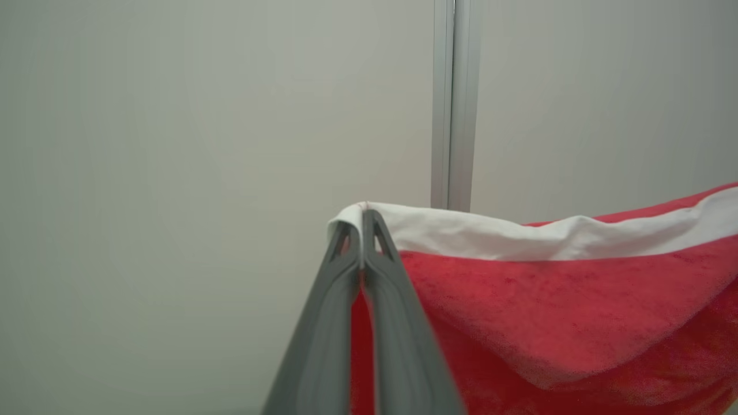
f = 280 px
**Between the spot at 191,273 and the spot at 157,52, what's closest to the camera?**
The spot at 157,52 is closest.

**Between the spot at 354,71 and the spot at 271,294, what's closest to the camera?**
The spot at 354,71 is closest.

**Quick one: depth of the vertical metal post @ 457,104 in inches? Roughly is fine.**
About 17 inches.

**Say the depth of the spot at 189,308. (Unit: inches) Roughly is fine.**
18 inches from the camera.

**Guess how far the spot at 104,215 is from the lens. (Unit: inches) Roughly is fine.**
The depth is 16 inches.

